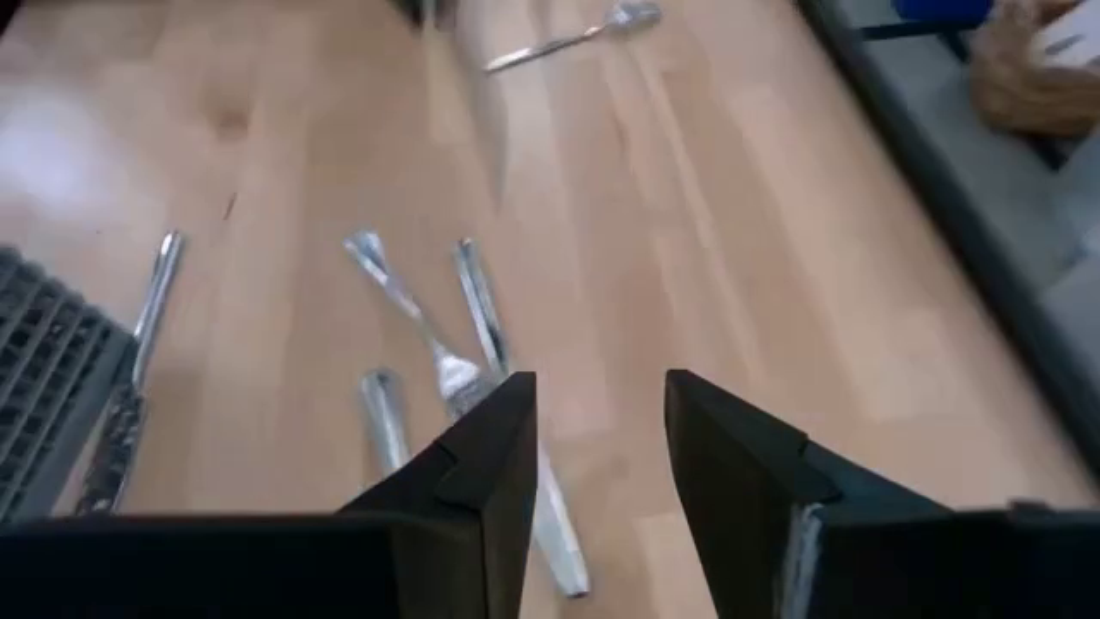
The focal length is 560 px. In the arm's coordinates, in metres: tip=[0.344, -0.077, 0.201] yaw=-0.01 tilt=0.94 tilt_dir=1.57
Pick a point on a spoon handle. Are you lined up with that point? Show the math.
Spoon handle: at (525, 54)
Spot straight below the gripper: (574, 564)
Gap right in the picture ≈ -0.035 m
Gap up in the picture ≈ 0.398 m
Picture right, in the arm's axes = (cos(yaw), sin(yaw)) = (cos(-0.01), sin(-0.01)) = (1.000, -0.010)
Picture up, in the arm's axes = (-sin(yaw), cos(yaw)) = (0.010, 1.000)
Move = gap right × picture right + gap up × picture up = -0.035 × (1.000, -0.010) + 0.398 × (0.010, 1.000) = (-0.031, 0.398) m
Target = tip + move = (0.344, -0.077) + (-0.031, 0.398) = (0.313, 0.321) m
Distance to move = √((-0.031)² + 0.398²) = 0.399 m
Lined up (within 0.02 m)? 0.399 ≥ 0.02, so no
